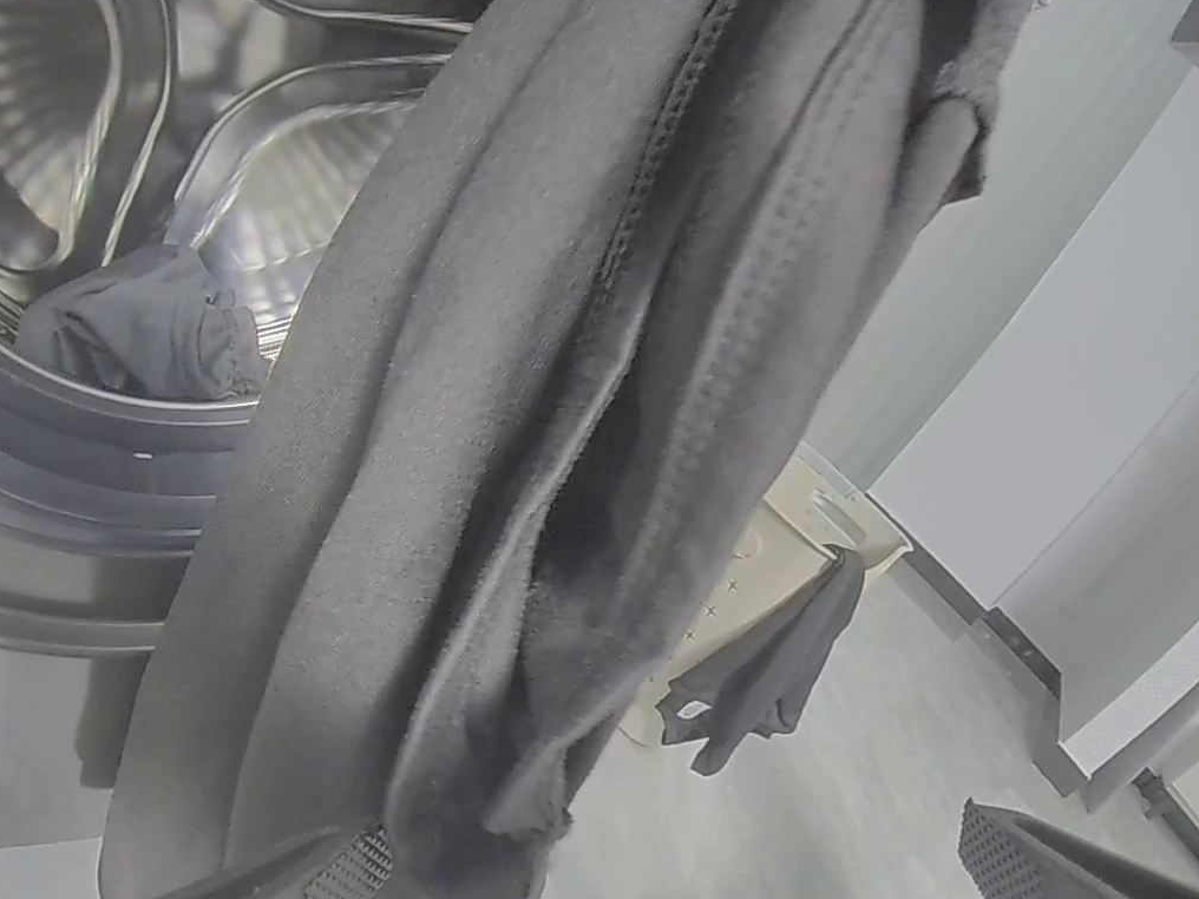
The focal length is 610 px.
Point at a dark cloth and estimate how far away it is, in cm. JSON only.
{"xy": [752, 684], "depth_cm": 59.8}
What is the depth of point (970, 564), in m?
2.233
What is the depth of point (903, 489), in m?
2.351
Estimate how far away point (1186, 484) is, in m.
1.873
